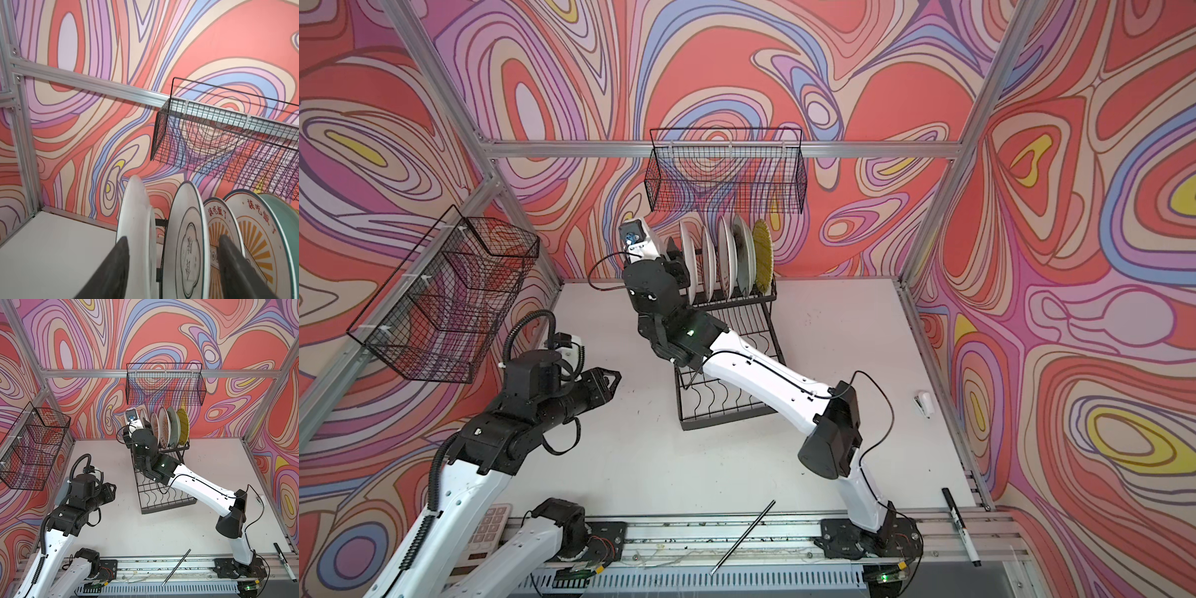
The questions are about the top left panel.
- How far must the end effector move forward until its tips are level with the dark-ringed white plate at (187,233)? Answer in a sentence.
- Along where the gripper points, the separation between its tips and the dark-ringed white plate at (187,233) is 121 millimeters.
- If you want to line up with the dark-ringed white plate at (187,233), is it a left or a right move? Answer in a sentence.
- The dark-ringed white plate at (187,233) is positioned to the gripper's right.
